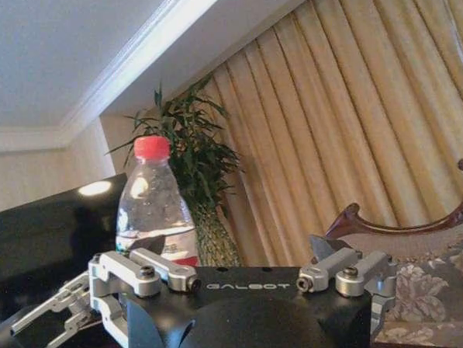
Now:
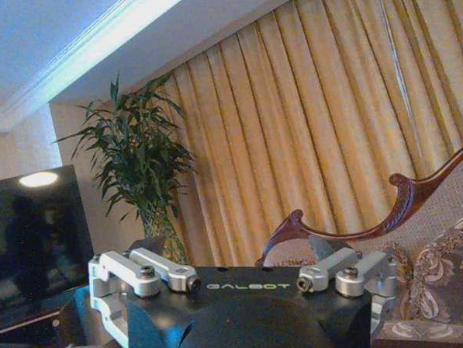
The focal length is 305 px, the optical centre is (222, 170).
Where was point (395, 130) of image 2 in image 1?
[459, 109]
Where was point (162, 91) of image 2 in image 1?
[203, 93]
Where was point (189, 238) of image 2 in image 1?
[240, 237]
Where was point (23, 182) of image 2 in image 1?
[82, 192]
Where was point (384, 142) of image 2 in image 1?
[447, 124]
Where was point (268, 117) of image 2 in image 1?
[313, 109]
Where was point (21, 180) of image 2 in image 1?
[80, 190]
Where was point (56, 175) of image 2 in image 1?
[110, 184]
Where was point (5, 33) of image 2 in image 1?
[58, 57]
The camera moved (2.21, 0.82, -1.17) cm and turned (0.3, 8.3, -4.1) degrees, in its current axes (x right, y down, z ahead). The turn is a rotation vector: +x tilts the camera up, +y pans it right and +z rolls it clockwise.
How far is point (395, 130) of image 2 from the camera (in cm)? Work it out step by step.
Match in image 1: (459, 109)
Lens distortion: small
Corrected for the turn = (459, 109) rotated by (-0.3, -8.3, 4.1) degrees = (398, 130)
Shift in x = 398 - 395 = 3 px, too small to triangulate
Estimated depth ≈ 189.2 cm
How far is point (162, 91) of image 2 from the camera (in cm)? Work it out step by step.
Match in image 1: (203, 93)
Lens distortion: small
Corrected for the turn = (203, 93) rotated by (-0.3, -8.3, 4.1) degrees = (164, 91)
Shift in x = 164 - 162 = 2 px, too small to triangulate
Estimated depth ≈ 288.4 cm
